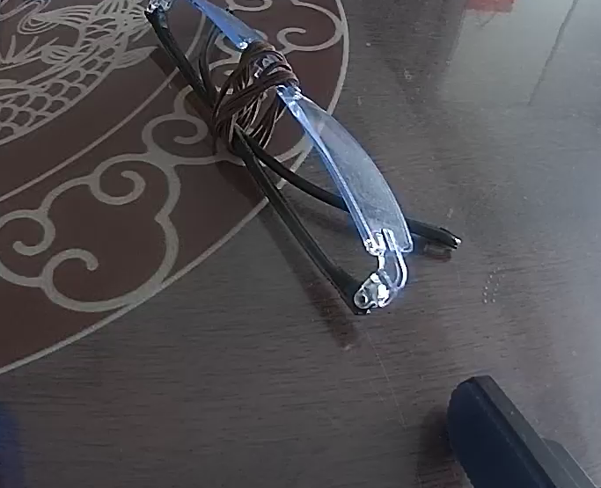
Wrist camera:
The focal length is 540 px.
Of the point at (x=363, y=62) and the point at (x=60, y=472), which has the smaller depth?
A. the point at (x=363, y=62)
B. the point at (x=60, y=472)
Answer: B. the point at (x=60, y=472)
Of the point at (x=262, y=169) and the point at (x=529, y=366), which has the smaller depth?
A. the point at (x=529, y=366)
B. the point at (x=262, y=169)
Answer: A. the point at (x=529, y=366)
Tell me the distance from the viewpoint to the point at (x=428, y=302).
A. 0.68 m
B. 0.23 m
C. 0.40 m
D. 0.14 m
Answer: D. 0.14 m
